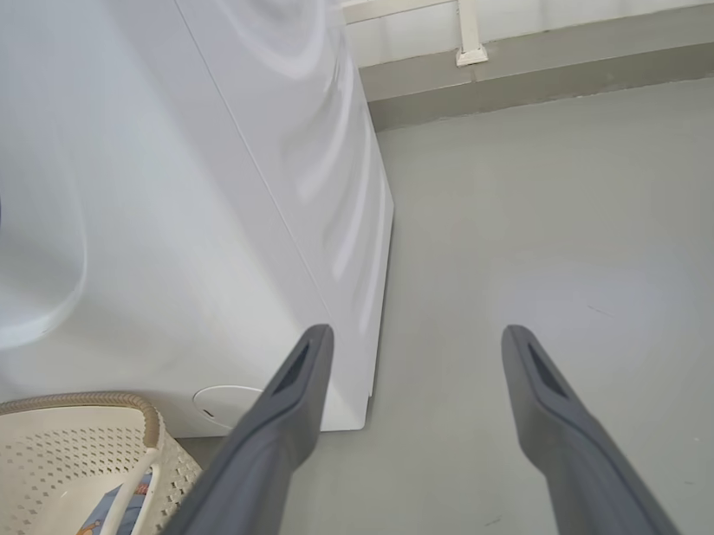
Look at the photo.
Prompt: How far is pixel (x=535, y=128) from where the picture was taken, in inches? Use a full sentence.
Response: Pixel (x=535, y=128) is at a depth of 32.7 in.

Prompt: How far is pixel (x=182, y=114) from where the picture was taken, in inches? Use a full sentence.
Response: Pixel (x=182, y=114) is at a depth of 9.0 in.

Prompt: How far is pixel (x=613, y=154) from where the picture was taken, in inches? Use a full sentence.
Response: Pixel (x=613, y=154) is at a depth of 27.6 in.

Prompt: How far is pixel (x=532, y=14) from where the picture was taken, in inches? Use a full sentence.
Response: Pixel (x=532, y=14) is at a depth of 40.0 in.

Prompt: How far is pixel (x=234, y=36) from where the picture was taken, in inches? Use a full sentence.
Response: Pixel (x=234, y=36) is at a depth of 10.8 in.

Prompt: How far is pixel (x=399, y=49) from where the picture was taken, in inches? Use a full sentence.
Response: Pixel (x=399, y=49) is at a depth of 41.0 in.

